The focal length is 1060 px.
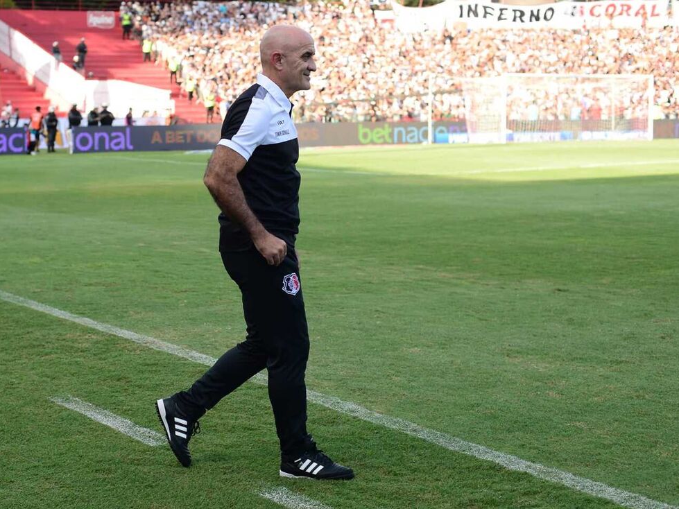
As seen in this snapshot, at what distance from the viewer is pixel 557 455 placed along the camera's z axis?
15.1ft

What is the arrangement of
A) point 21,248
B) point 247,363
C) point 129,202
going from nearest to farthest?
1. point 247,363
2. point 21,248
3. point 129,202

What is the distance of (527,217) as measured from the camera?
14710 millimetres

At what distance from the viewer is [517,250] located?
11435 millimetres

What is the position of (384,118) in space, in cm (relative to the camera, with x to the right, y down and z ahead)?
(181, -548, 4244)

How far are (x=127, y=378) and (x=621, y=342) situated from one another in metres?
3.19

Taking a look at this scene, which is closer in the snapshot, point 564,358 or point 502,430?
point 502,430

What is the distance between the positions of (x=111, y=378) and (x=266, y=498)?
84.7 inches

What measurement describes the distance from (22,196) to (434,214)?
8.14 m

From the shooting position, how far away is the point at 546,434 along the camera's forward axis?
4.93 metres

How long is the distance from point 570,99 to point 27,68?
22487mm

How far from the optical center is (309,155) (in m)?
33.1

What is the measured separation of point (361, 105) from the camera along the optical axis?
4511 centimetres

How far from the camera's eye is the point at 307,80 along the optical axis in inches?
169

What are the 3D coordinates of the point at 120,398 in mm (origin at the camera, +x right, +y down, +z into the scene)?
(-1167, 766, 5605)

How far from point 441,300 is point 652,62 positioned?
158ft

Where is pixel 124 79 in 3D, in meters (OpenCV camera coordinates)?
(-9.35, -7.62, 45.78)

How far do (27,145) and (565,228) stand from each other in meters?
25.5

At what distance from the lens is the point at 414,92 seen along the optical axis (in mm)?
47771

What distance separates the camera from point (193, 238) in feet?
42.2

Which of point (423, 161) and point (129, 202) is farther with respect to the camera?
point (423, 161)

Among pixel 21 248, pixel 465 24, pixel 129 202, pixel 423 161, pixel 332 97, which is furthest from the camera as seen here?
pixel 465 24

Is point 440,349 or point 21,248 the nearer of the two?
point 440,349
